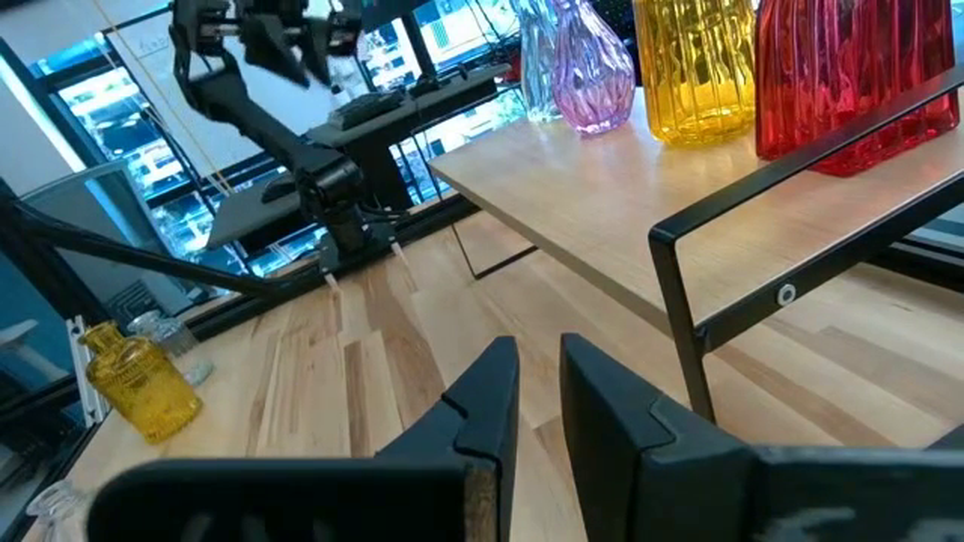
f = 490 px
The distance separating the ribbed purple vase at (x=594, y=76) from the fingertips is 29.6cm.
Getting the fingertips onto the red vase at (x=848, y=51) requires moving 12.8cm to the right, 7.0cm up and 11.0cm forward.
